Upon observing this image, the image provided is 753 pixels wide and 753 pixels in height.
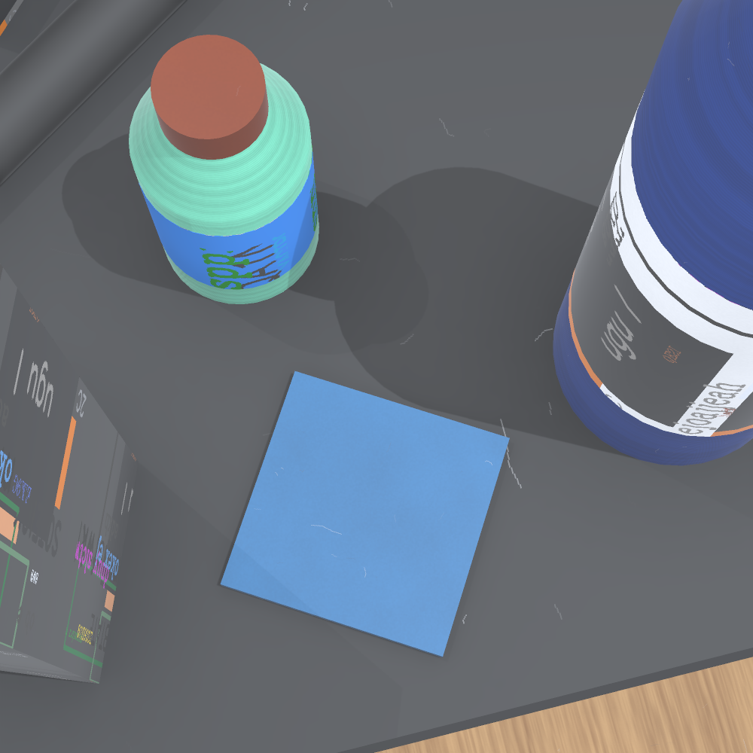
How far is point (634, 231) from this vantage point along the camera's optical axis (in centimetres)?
34.5

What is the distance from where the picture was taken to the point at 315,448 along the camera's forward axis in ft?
1.539

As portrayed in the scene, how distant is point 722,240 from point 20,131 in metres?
0.257

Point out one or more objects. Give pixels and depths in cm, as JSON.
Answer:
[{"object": "bottle", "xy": [227, 171], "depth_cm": 40.5}]

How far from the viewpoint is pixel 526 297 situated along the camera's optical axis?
0.487 meters

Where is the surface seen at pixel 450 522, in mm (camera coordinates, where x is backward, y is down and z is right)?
(-463, 45, 23)

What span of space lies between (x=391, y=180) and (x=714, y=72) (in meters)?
0.219

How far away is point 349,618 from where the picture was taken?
1.493 ft

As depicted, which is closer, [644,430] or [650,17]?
[644,430]

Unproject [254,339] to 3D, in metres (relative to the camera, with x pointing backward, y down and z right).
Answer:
(-0.482, -0.012, -0.039)

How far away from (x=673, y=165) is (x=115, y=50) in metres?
0.244

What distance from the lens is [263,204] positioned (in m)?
0.416

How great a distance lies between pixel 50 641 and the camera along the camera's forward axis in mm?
381

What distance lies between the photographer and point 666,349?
14.75 inches

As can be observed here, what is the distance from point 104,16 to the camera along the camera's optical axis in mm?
485

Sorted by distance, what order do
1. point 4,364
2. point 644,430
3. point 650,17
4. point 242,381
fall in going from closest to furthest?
1. point 4,364
2. point 644,430
3. point 242,381
4. point 650,17

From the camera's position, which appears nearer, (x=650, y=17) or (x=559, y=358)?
(x=559, y=358)

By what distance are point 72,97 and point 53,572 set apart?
18.0 cm
